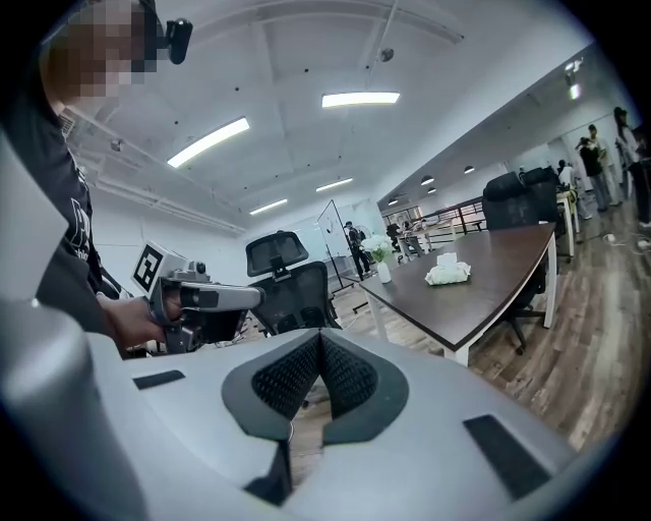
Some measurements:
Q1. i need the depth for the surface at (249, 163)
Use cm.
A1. 330.9 centimeters.

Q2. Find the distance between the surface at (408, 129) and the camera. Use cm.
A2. 273.9 centimeters.

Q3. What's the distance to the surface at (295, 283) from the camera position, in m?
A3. 0.877 meters.

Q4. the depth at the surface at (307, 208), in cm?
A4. 521.5 centimeters.

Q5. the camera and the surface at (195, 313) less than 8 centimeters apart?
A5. Nope.

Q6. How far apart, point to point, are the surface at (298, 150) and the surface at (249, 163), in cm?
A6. 130.5 centimeters.

